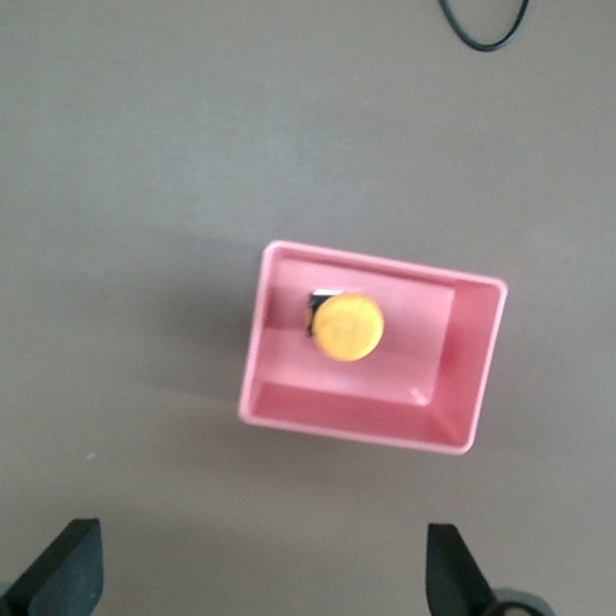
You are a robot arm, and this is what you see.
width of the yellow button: 4.1 centimetres.
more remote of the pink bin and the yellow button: The pink bin.
